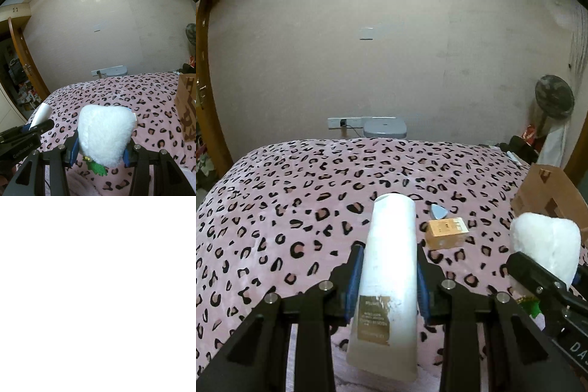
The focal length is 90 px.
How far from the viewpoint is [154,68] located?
1151mm

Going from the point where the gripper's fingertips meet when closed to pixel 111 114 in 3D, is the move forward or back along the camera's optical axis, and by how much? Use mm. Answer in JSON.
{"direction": "back", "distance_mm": 39}

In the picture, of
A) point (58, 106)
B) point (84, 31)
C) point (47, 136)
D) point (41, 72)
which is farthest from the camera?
point (41, 72)

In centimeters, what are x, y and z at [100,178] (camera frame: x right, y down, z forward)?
(0.6, 25.2, 21.3)

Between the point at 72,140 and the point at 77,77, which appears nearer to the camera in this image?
the point at 72,140

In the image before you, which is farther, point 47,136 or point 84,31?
point 84,31

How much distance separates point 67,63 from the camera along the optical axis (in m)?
1.441

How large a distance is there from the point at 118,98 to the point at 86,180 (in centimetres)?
42.1

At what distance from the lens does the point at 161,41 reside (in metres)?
0.870

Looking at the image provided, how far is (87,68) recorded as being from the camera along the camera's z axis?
143.7cm

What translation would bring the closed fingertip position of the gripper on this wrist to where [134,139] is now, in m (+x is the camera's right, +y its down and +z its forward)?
(0.129, 0.104, 0.169)

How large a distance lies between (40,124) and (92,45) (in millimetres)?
1327

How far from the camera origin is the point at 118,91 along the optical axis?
0.573 m

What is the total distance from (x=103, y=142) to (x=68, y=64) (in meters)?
1.595

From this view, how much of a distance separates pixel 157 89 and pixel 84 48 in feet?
3.836

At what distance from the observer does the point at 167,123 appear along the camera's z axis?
0.289m

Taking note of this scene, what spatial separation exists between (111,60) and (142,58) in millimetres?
461

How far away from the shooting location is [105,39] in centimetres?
109.9

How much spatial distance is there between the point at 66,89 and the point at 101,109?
0.829 m

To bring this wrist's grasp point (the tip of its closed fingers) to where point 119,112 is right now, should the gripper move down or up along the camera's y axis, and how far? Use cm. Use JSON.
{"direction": "up", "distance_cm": 3.1}

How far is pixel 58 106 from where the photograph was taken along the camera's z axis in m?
0.611

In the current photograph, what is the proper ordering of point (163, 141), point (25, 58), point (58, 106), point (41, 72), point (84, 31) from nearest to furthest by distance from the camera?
1. point (163, 141)
2. point (58, 106)
3. point (84, 31)
4. point (25, 58)
5. point (41, 72)

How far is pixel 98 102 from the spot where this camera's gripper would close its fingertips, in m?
0.396

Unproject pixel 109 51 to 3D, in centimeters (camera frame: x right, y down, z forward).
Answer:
(16.0, -66.0, 119.2)

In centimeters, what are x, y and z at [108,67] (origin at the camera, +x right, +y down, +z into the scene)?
(15.6, -46.8, 134.2)

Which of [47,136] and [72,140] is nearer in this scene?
[72,140]

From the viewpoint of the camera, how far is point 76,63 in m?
1.412
